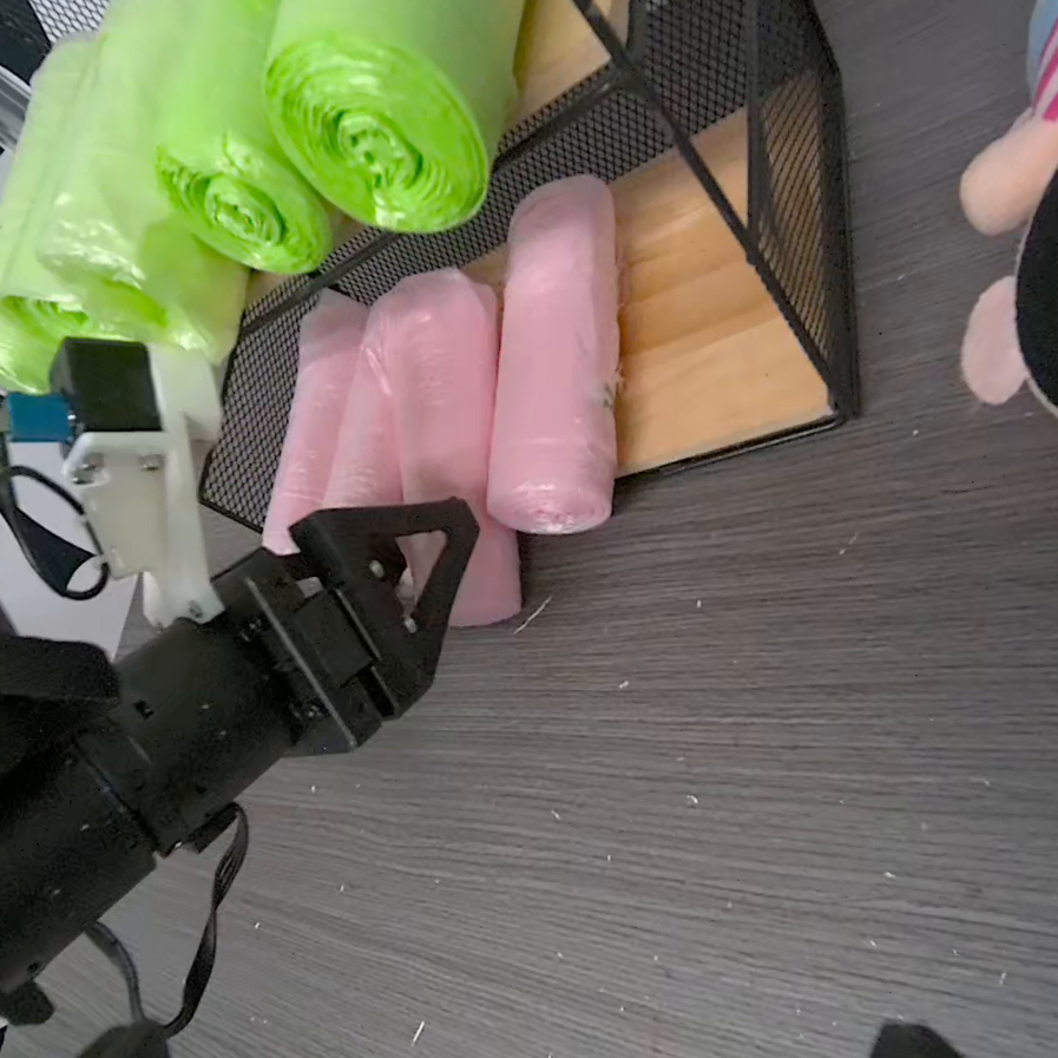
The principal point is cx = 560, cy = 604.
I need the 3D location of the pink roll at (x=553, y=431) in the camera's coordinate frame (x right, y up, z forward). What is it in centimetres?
(0.9, 6.5, 30.6)
